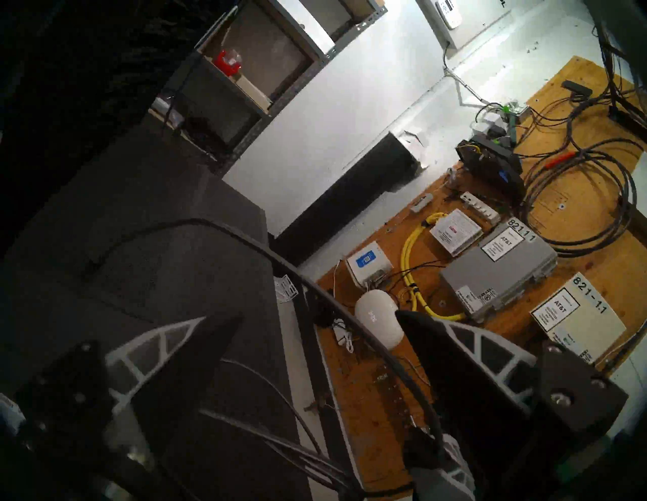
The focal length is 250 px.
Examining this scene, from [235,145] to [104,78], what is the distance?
4.172 ft

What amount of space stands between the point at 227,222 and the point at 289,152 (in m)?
1.278

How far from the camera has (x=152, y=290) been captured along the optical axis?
0.242m

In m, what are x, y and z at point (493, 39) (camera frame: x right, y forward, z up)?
(1.166, 1.292, 1.423)

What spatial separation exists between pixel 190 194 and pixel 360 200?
1.319 m

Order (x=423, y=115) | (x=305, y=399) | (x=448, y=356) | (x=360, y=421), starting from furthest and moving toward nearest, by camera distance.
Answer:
1. (x=423, y=115)
2. (x=305, y=399)
3. (x=360, y=421)
4. (x=448, y=356)

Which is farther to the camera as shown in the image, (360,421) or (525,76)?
(525,76)

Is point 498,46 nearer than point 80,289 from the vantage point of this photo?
No

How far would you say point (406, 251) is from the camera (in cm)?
125.6

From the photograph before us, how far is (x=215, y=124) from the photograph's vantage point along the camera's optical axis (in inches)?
52.91

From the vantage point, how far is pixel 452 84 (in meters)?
1.457

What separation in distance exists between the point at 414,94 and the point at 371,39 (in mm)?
456

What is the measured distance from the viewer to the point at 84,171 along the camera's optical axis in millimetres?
248

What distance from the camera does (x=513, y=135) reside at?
1.074 meters

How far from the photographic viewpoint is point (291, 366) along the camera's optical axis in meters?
1.271

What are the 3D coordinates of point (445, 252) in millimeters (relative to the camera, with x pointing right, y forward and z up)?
(581, 1119, -17)

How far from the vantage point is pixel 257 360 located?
0.956 feet

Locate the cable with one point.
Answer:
(246, 238)
